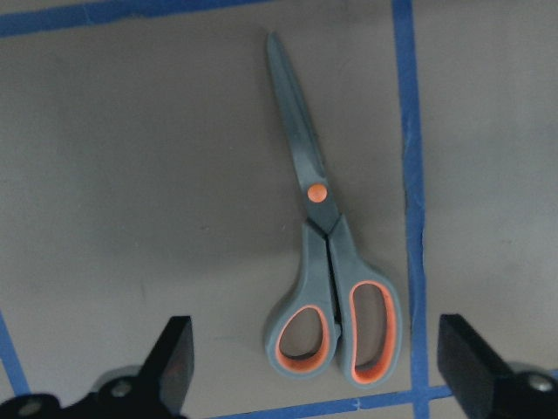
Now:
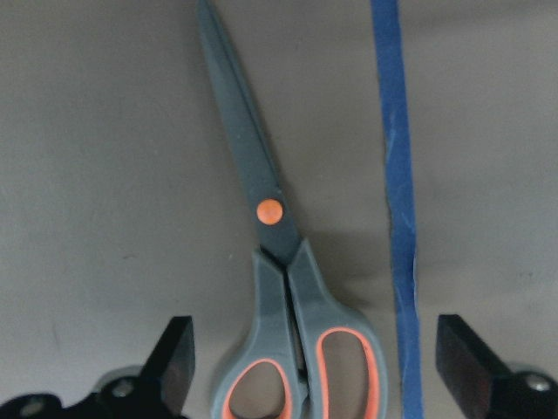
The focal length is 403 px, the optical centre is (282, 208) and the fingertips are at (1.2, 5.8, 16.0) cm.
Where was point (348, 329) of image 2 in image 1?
[373, 282]
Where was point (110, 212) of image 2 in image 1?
[192, 193]
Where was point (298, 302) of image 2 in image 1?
[336, 261]
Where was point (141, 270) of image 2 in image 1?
[214, 237]
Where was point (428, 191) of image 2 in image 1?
[436, 177]
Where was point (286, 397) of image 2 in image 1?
[324, 336]
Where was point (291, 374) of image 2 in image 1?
[329, 317]
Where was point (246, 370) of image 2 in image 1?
[294, 315]
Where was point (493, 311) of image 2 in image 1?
[481, 269]
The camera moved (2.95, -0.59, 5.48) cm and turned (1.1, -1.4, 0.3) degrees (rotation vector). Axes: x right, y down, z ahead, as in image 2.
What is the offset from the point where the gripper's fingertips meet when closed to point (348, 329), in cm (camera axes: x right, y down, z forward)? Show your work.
Match in image 1: (373, 282)
Lens distortion: small
Corrected for the turn = (373, 282) rotated by (-1.1, 1.4, -0.3) degrees = (384, 290)
Shift in y = 290 - 329 = -39 px
Pixels from centre = 290 - 208 = 82 px
Depth = (focal length · move down - pixels from centre · move ahead) / shift = (403 · (-0.59) - 82 · 5.48) / (-39) = (-237.77 - 449.36) / (-39) = -687.13 / (-39) = 17.6 cm
Right of the camera = (x - centre x) · depth / focal length = (348 - 282) · 17.6 / 403 = 2.9 cm
Down from the camera = (y - centre y) · depth / focal length = (329 - 208) · 17.6 / 403 = 5.3 cm
From the fingertips = (right, down, depth) - fingertips = (2.9, 5.3, 17.6) - (1.2, 5.8, 16.0) = (1.7, -0.5, 1.6) cm
Between the fingers? no
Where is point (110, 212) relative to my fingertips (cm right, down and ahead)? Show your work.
Match in image 1: (192, 193)
Lens distortion: small
Corrected for the turn = (192, 193) rotated by (-1.1, 1.4, -0.3) degrees = (202, 201)
Shift in x = 202 - 110 = 92 px
Pixels from centre = 202 - 282 = -80 px
Depth = (focal length · move right - pixels from centre · move ahead) / shift = (403 · 2.95 - (-80) · 5.48) / 92 = (1188.85 - (-438.4)) / 92 = 1627.25 / 92 = 17.7 cm
Right of the camera = (x - centre x) · depth / focal length = (110 - 282) · 17.7 / 403 = -7.6 cm
Down from the camera = (y - centre y) · depth / focal length = (212 - 208) · 17.7 / 403 = 0.2 cm
From the fingertips = (right, down, depth) - fingertips = (-7.6, 0.2, 17.7) - (1.2, 5.8, 16.0) = (-8.8, -5.6, 1.7) cm
Between the fingers? no
